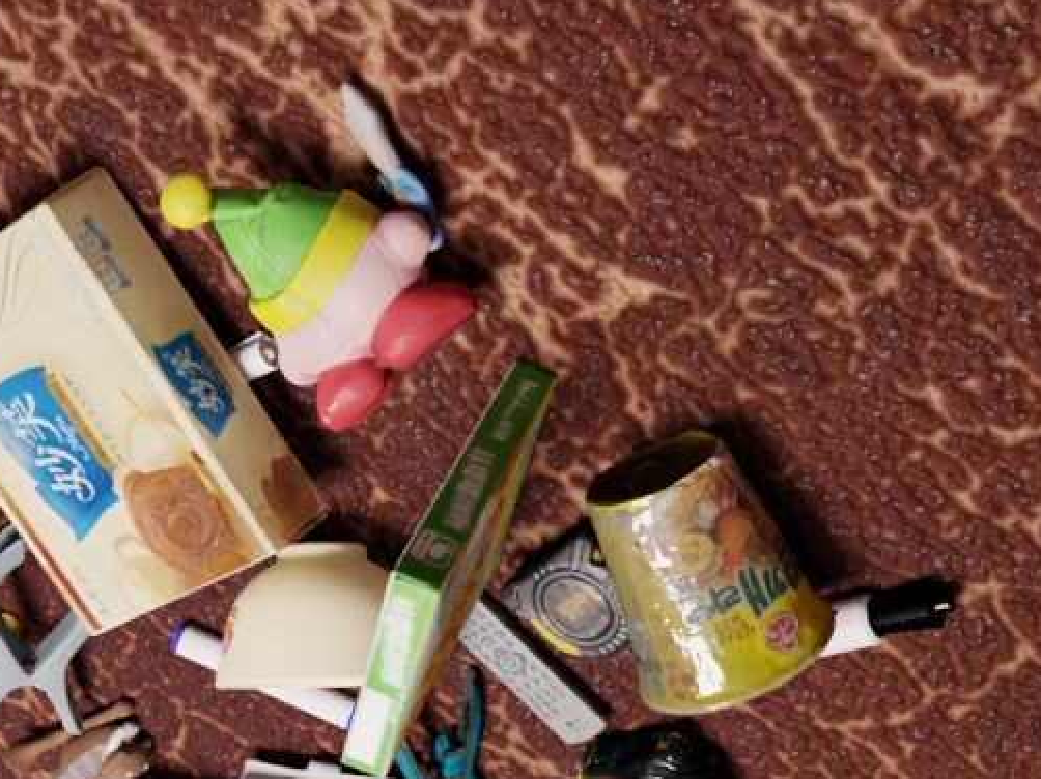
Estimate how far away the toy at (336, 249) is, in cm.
86.5
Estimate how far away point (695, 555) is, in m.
0.845
